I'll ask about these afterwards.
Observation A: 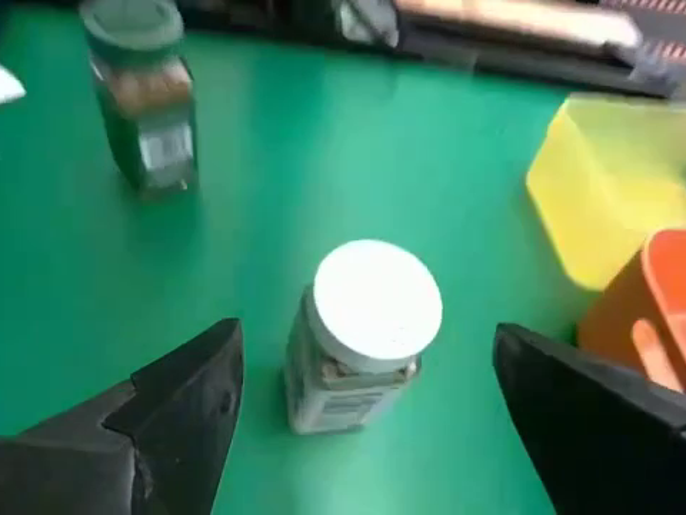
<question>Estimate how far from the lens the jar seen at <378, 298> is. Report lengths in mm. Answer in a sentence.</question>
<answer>I'd say 159 millimetres.</answer>
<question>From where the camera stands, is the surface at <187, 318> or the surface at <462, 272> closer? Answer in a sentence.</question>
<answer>Pretty sure it's the surface at <187, 318>.</answer>
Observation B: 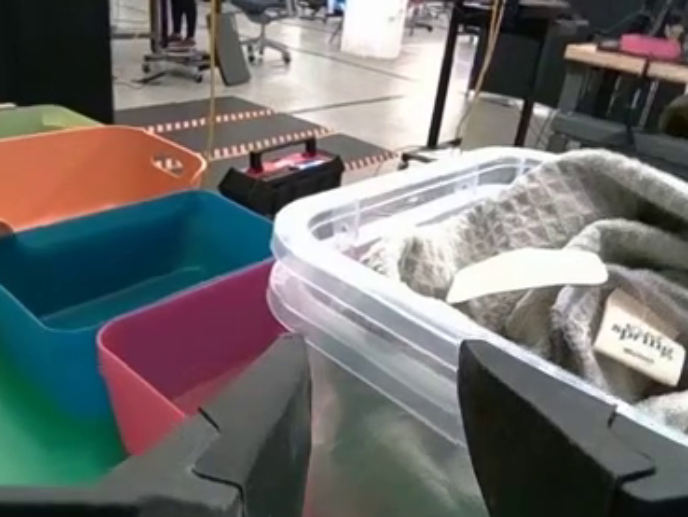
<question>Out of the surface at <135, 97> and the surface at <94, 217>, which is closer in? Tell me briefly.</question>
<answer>Looks like the surface at <94, 217>.</answer>
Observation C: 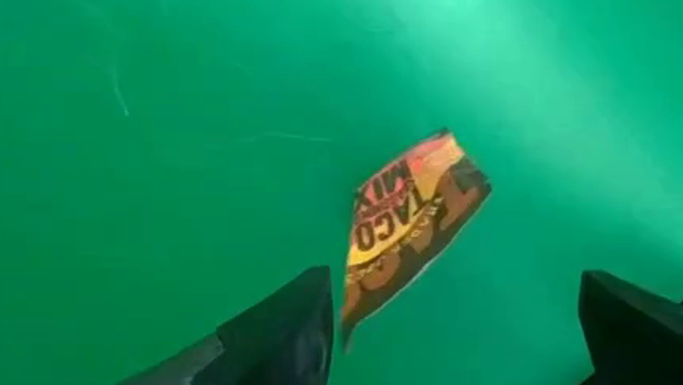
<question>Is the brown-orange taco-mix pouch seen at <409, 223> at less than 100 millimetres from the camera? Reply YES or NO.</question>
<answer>NO</answer>
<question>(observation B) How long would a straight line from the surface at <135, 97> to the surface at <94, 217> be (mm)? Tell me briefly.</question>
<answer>Around 4545 millimetres, point to point.</answer>
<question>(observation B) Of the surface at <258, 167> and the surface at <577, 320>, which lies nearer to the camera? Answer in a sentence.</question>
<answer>The surface at <577, 320> is nearer.</answer>
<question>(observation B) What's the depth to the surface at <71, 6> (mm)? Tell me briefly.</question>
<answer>Somewhere near 2284 millimetres.</answer>
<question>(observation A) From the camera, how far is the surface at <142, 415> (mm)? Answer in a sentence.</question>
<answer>It's 61 millimetres away.</answer>
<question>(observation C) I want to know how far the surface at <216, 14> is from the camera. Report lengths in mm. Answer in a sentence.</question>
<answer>That's 267 millimetres.</answer>
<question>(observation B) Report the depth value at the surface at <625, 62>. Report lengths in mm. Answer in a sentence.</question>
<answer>I'd estimate 2439 millimetres.</answer>
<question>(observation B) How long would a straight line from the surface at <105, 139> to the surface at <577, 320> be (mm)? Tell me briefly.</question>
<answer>Around 490 millimetres, point to point.</answer>
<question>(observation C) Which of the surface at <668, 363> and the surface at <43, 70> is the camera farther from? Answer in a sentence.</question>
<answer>The surface at <43, 70> is more distant.</answer>
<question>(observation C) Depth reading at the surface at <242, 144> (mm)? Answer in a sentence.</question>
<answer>Its depth is about 278 millimetres.</answer>
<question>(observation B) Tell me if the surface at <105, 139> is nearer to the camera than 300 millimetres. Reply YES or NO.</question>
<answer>NO</answer>
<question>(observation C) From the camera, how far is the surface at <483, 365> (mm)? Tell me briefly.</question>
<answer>Depth: 294 millimetres.</answer>
